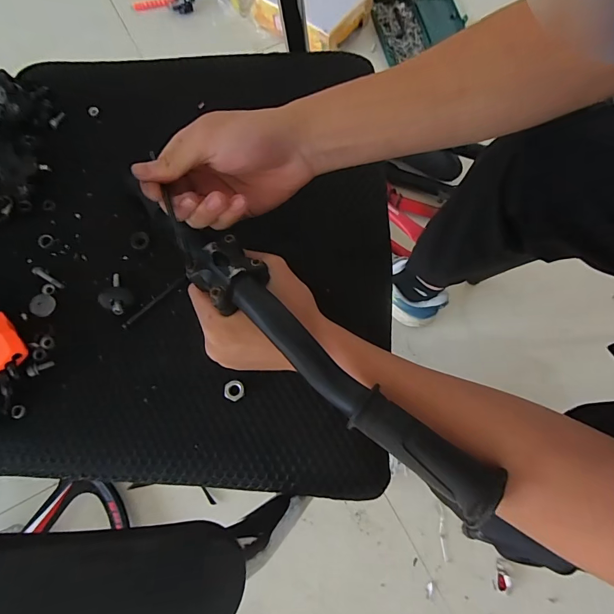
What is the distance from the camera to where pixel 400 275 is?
2.332ft

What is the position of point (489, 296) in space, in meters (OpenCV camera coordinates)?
(0.412, -0.021, 0.873)

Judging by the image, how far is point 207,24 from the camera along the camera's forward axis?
3.343ft

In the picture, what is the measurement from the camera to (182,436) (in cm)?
30.8

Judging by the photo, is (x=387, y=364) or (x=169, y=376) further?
(x=169, y=376)

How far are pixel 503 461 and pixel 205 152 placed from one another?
0.870 feet

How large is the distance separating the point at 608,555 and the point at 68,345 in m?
0.403

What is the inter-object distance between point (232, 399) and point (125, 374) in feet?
0.325

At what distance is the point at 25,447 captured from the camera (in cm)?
30.6

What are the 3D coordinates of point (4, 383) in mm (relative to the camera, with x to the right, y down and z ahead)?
(-253, 64, 301)

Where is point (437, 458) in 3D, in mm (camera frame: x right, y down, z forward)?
(72, 84, 210)

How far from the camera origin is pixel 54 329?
1.096 ft

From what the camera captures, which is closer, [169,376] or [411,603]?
[169,376]

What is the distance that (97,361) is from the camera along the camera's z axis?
1.071ft

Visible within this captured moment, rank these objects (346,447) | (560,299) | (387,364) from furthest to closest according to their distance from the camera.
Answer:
(560,299) → (346,447) → (387,364)

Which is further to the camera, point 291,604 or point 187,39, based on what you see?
point 187,39

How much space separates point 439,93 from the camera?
0.868ft

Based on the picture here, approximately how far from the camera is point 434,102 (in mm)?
267

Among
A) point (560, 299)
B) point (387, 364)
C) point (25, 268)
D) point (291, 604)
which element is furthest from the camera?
point (560, 299)

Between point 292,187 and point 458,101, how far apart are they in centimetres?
12.7

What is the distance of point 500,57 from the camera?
0.255 m

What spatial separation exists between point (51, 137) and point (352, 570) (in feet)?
2.653

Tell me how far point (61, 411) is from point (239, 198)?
0.786 feet
